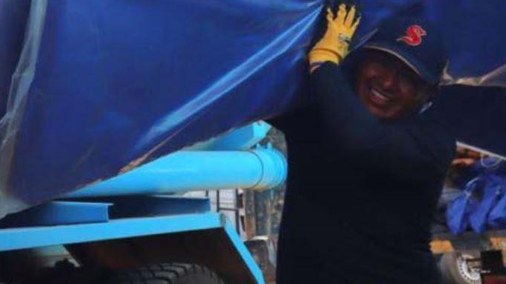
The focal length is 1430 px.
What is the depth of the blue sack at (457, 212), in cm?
1171.9
